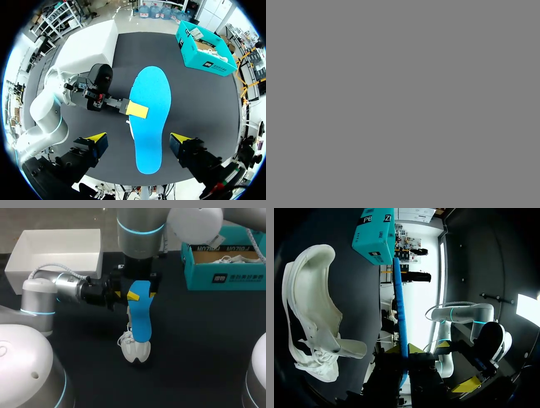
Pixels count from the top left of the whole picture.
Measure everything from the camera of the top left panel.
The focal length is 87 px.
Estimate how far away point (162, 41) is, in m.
0.447
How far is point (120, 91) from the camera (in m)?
0.410
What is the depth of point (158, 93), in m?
0.160
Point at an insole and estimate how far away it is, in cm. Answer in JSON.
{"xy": [153, 108], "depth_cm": 15.8}
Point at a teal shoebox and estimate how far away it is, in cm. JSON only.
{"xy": [203, 46], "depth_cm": 43.4}
